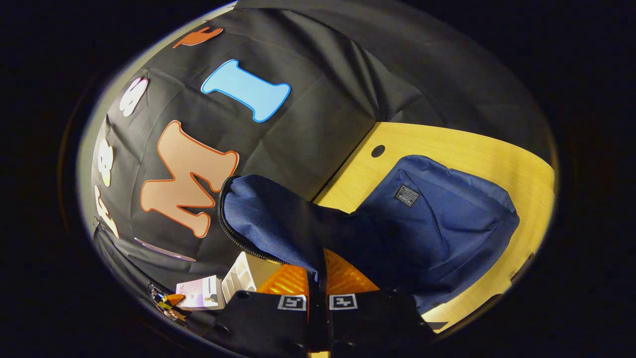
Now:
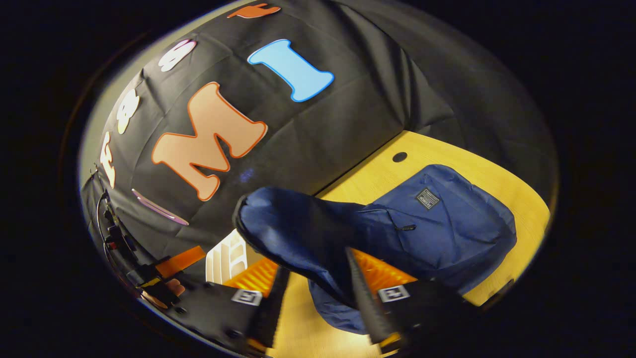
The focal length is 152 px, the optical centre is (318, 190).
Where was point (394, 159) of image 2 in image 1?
[373, 154]
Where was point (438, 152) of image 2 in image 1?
[416, 137]
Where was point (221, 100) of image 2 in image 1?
[186, 138]
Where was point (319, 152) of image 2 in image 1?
[296, 167]
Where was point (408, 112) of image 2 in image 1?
[375, 103]
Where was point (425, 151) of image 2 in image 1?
[402, 139]
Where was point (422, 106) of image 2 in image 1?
[388, 94]
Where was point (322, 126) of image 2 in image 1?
[291, 140]
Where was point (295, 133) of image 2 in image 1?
[267, 153]
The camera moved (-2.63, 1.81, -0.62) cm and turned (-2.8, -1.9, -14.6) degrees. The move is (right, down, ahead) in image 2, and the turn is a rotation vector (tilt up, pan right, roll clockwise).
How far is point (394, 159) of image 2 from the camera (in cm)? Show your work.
In image 1: (373, 154)
Lens distortion: too large to triangulate
Depth ≈ 40.4 cm
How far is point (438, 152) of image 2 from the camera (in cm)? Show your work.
In image 1: (416, 137)
Lens distortion: too large to triangulate
Depth ≈ 29.6 cm
